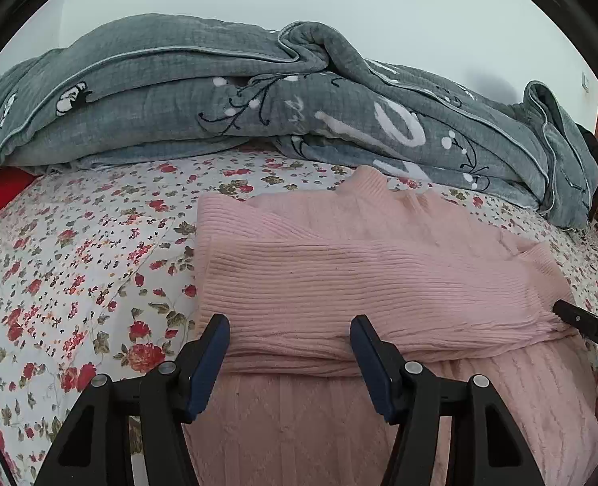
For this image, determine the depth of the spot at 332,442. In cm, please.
Its depth is about 8.3 cm.

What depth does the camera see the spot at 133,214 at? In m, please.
The depth is 0.212 m.

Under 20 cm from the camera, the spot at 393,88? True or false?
false

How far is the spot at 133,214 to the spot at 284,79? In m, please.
Estimated: 0.261 m.

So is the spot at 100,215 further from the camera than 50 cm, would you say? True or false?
false

